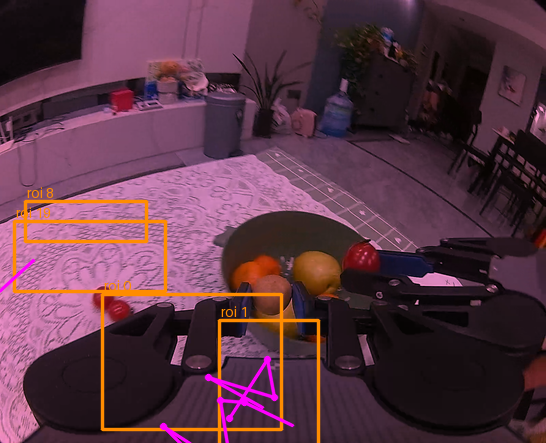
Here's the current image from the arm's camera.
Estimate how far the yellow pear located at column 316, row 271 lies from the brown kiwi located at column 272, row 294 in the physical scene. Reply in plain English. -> My estimate is 17.3 centimeters.
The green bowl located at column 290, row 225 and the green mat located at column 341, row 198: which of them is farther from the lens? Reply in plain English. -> The green mat is deeper.
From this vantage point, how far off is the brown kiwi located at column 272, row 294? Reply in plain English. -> The brown kiwi located at column 272, row 294 sits about 14.4 centimeters away.
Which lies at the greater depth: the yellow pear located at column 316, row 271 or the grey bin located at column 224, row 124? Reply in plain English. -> The grey bin is further away.
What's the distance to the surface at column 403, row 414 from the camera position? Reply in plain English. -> Somewhere near 3.9 centimeters.
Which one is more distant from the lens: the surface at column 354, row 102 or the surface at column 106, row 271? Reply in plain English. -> The surface at column 354, row 102.
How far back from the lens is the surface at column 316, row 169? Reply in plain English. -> That's 167.4 centimeters.
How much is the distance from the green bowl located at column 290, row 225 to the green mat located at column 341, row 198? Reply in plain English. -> Somewhere around 26.2 centimeters.
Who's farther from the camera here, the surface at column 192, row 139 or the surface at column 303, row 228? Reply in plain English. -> I think the surface at column 192, row 139.
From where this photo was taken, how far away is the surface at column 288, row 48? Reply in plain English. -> 180.1 centimeters from the camera.
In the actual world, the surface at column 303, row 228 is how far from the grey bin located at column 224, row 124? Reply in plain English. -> Somewhere around 127.8 centimeters.
